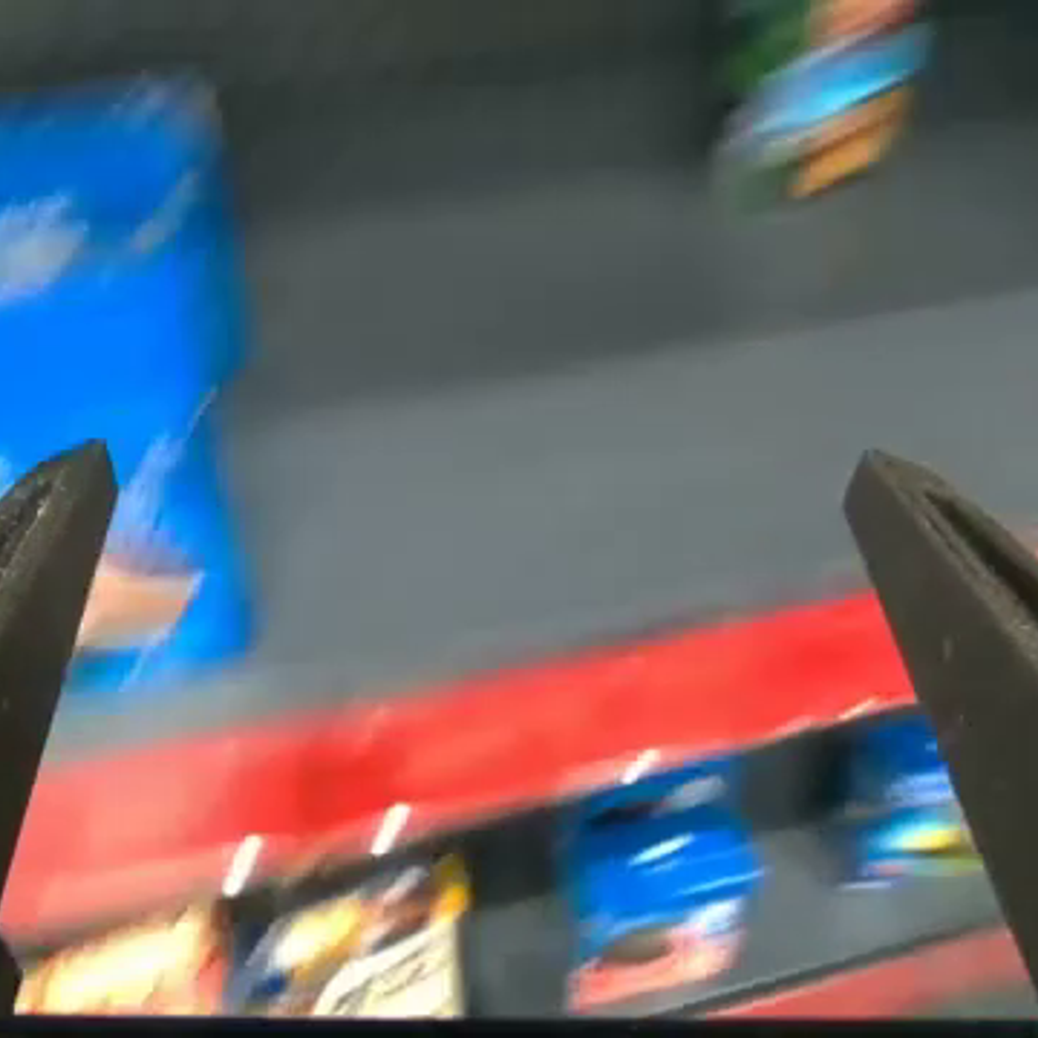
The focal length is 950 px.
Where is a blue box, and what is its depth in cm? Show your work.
Location: (667, 869)
Edges: (572, 902), (757, 859)
Span in pixels = √((757 - 572)² + (902 - 859)²) = 190 px
Real span ≈ 9.9 cm
Distance from the camera = focal length · real span / span in pixels = 950 · 9.9 / 190 = 49.5 cm
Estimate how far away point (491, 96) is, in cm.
44.6
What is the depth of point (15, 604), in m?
0.092
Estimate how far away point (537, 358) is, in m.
0.355
